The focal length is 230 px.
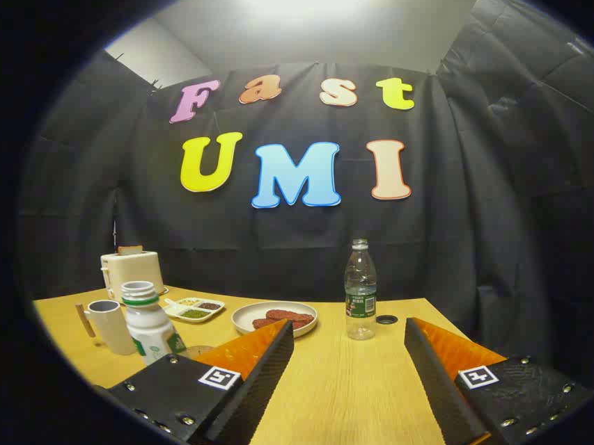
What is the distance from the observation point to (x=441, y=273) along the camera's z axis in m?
0.723

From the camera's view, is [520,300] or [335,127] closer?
[520,300]

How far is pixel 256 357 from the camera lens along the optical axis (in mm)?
93

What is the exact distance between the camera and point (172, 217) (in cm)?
96.6

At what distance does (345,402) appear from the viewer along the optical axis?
7.54 inches

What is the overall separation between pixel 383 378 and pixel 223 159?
1026mm

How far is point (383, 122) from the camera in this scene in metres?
0.863

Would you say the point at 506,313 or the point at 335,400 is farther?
the point at 506,313

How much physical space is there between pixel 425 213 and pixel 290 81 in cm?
101.0

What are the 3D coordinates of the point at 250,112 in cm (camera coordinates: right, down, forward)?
(-26.0, -60.8, 98.3)

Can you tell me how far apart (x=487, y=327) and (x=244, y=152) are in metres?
1.290

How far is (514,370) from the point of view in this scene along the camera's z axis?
0.118 feet

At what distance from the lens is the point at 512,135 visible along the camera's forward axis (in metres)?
0.537

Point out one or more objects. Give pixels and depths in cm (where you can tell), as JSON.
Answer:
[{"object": "grey cup", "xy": [109, 325]}, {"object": "clear plastic bottle", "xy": [360, 290]}, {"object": "cream toaster", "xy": [131, 270]}, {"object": "plate", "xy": [250, 311], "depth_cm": 54.1}, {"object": "wooden table", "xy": [333, 405]}, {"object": "white bottle", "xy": [149, 324]}]

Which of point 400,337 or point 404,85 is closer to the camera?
point 400,337

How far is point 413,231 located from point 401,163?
0.326 m

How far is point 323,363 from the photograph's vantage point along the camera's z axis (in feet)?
0.982

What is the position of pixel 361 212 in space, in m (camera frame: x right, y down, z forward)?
(0.235, -0.044, 0.822)
